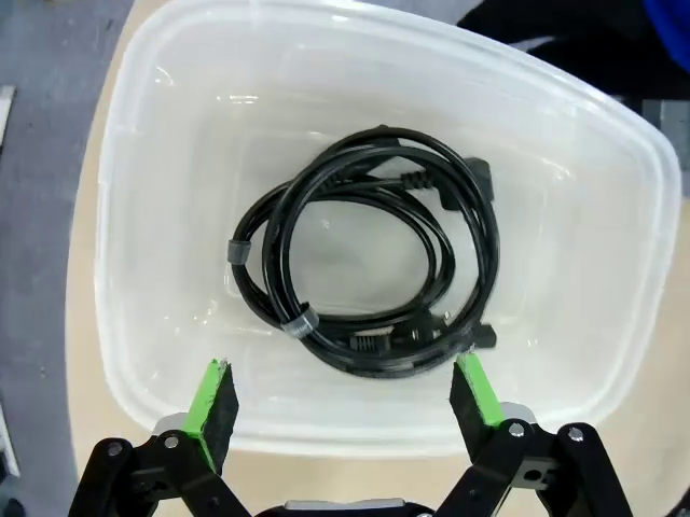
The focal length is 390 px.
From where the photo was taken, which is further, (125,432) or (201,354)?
(125,432)

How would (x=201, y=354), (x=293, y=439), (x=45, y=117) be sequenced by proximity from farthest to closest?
(x=45, y=117)
(x=201, y=354)
(x=293, y=439)

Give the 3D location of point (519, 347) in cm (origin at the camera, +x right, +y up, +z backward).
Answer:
(14.9, -7.0, -30.6)

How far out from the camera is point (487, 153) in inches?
10.60

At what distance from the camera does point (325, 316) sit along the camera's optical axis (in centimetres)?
25.4

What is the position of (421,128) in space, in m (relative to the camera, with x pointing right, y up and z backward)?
(0.053, 0.094, -0.255)

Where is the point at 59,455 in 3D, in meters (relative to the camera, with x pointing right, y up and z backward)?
(-1.171, -0.783, -1.165)

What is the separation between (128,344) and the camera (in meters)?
0.167

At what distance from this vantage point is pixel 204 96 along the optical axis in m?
0.208

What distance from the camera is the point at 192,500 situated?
0.072 metres

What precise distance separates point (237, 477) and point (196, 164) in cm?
27.3

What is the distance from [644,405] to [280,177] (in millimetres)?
538

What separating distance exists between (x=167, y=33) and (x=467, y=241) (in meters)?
0.242

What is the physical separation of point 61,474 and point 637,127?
197.0cm

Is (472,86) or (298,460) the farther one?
(298,460)

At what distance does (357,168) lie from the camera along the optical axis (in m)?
0.233

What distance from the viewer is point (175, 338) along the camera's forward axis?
224mm

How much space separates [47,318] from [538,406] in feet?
4.687

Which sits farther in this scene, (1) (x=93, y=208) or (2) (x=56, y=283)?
(2) (x=56, y=283)

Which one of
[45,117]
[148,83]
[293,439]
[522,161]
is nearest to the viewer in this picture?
[148,83]

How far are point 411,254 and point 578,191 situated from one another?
154 millimetres

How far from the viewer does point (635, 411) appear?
1.301 feet

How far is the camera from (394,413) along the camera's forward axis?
8.61 inches
